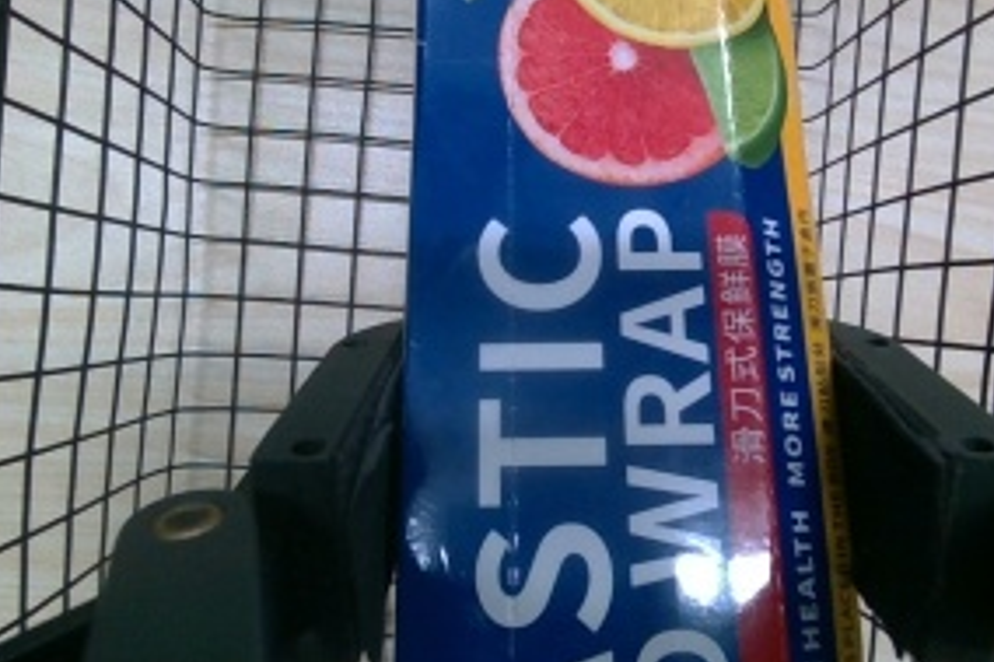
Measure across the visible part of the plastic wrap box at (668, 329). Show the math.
Real size ≈ 4.3 cm
Endpoints: (407, 329), (824, 329)
Apparent size = 824 - 407 = 417 px
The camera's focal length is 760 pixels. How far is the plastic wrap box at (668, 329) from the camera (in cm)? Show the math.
Distance from the camera = focal length * real size / apparent size = 760 * 4.3 / 417 = 7.8 cm
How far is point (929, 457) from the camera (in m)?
0.068
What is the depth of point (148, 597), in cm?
5.6
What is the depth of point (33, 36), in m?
0.174
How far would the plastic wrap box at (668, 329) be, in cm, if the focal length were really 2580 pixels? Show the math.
Distance from the camera = focal length * real size / apparent size = 2580 * 4.3 / 417 = 26.6 cm
